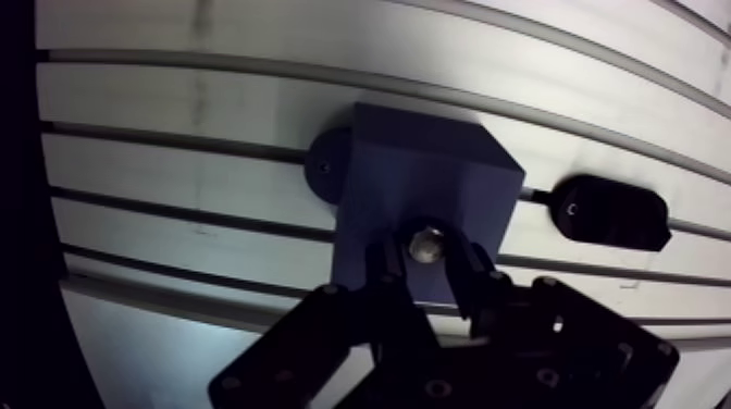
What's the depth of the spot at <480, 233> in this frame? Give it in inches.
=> 7.1 inches
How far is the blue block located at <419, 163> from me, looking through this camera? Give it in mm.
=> 166 millimeters
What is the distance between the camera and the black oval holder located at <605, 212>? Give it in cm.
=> 22.7 centimeters
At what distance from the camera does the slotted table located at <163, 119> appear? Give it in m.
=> 0.227 meters
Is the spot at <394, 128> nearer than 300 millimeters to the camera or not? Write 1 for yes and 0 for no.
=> 1
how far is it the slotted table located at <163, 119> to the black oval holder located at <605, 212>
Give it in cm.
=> 27.7 centimeters
